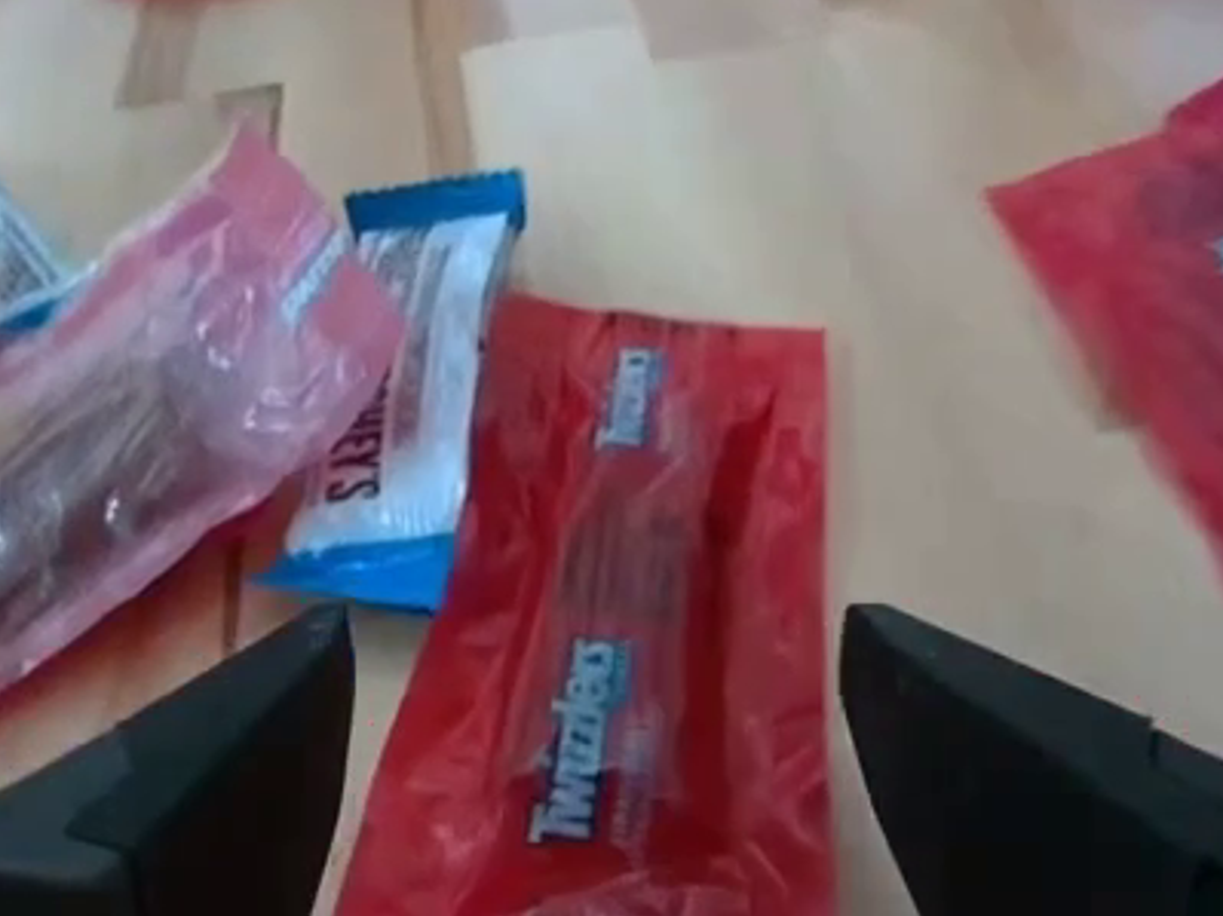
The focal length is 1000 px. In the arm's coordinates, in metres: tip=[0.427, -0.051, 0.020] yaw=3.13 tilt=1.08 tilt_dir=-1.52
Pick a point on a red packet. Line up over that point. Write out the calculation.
Red packet: pixel (602, 675)
Where the gripper would land: (610, 714)
Error right in the picture ≈ -0.001 m
Error up in the picture ≈ 0.005 m
Picture right, in the arm's axes = (cos(yaw), sin(yaw)) = (cos(3.13), sin(3.13)) = (-1.000, 0.012)
Picture up, in the arm's axes = (-sin(yaw), cos(yaw)) = (-0.012, -1.000)
Move = error right * picture right + error up * picture up = -0.001 * (-1.000, 0.012) + 0.005 * (-0.012, -1.000) = (0.001, -0.005) m
New position = tip + move = (0.427, -0.051) + (0.001, -0.005) = (0.428, -0.056) m
Length of the move = sqrt(0.001^2 + (-0.005)^2) = 0.005 m
Lined up before the move (within 0.02 m)? 0.005 < 0.02, so yes
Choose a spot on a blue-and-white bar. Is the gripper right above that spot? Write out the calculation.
Blue-and-white bar: pixel (390, 390)
Where the gripper would land: (610, 714)
Error right in the picture ≈ -0.029 m
Error up in the picture ≈ 0.048 m
Picture right, in the arm's axes = (cos(yaw), sin(yaw)) = (cos(3.13), sin(3.13)) = (-1.000, 0.012)
Picture up, in the arm's axes = (-sin(yaw), cos(yaw)) = (-0.012, -1.000)
Move = error right * picture right + error up * picture up = -0.029 * (-1.000, 0.012) + 0.048 * (-0.012, -1.000) = (0.028, -0.048) m
New position = tip + move = (0.427, -0.051) + (0.028, -0.048) = (0.455, -0.099) m
Length of the move = sqrt(0.028^2 + (-0.048)^2) = 0.056 m
Lined up (within 0.02 m)? 0.056 >= 0.02, so no
